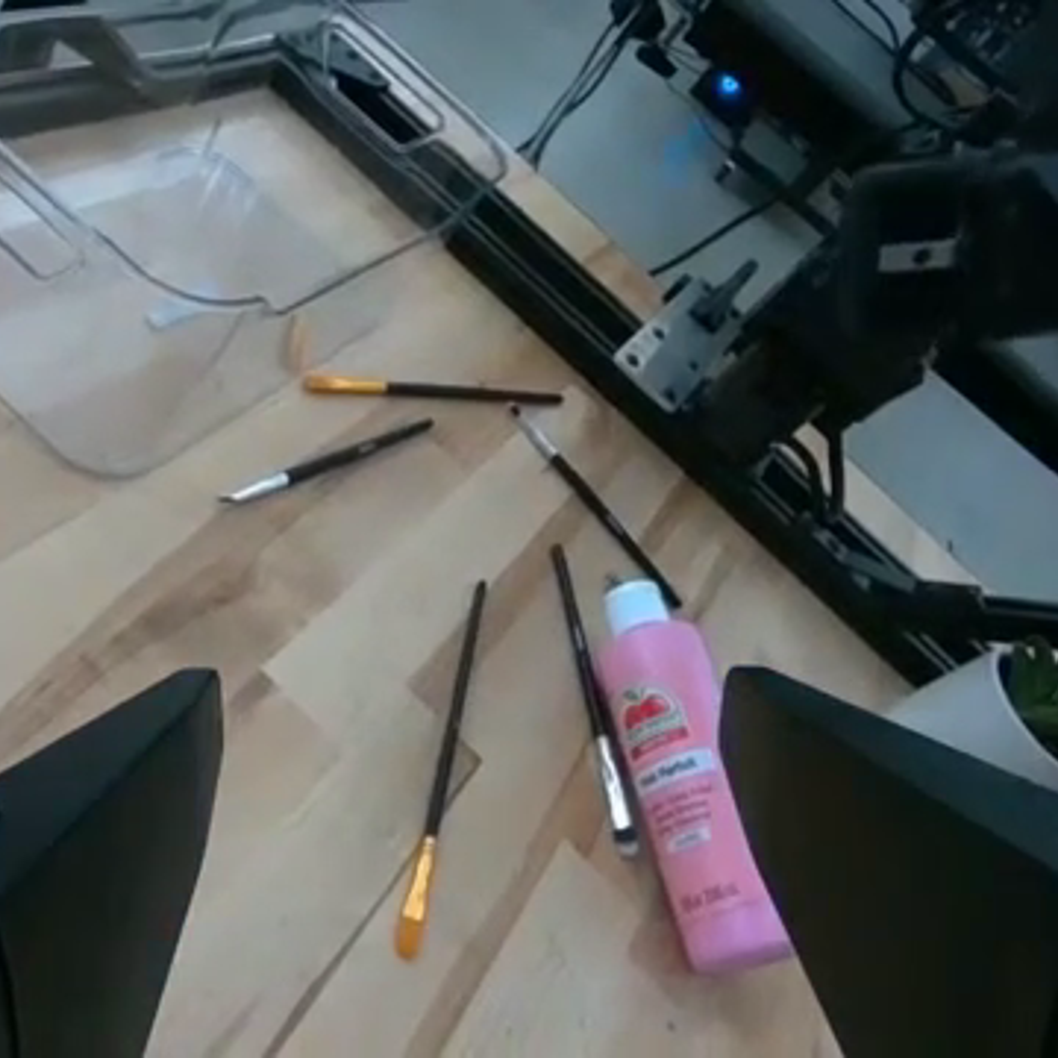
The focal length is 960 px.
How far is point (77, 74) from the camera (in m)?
0.46
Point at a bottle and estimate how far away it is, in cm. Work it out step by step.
Position in the image: (653, 659)
Opposite edges: (629, 581), (744, 967)
Apparent span = √((744 - 629)² + (967 - 581)²) = 403 px
Actual span ≈ 16.4 cm
Distance from the camera = focal length · actual span / apparent span = 960 · 16.4 / 403 = 39.1 cm
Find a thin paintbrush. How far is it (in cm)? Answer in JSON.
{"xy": [412, 924], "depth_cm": 32.0}
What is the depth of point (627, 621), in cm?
42.3
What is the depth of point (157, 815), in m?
0.09
